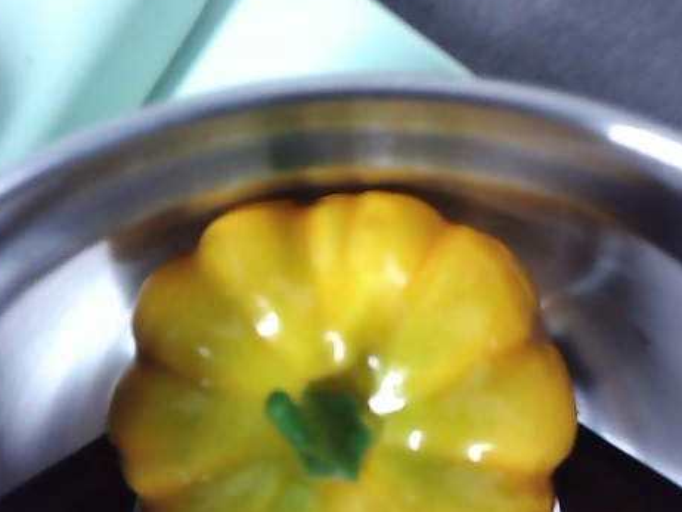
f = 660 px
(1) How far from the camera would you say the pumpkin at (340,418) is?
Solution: 0.086 m.
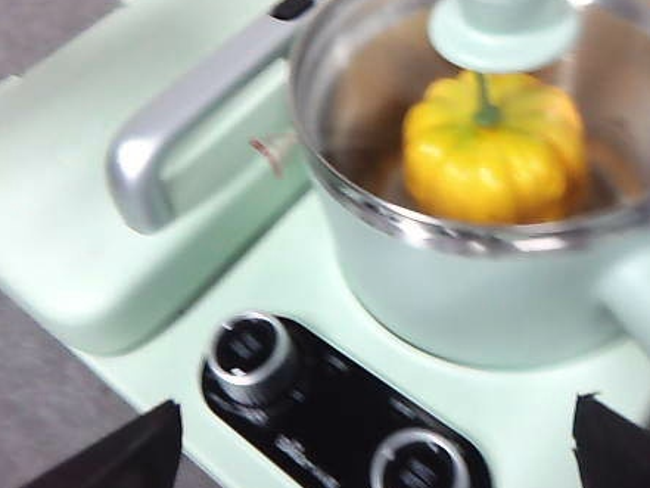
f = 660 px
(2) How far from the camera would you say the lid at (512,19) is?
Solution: 0.207 m.
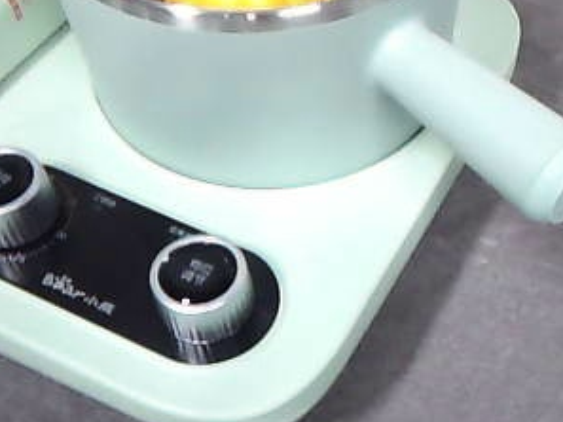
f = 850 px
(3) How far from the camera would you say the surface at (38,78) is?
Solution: 0.381 m.
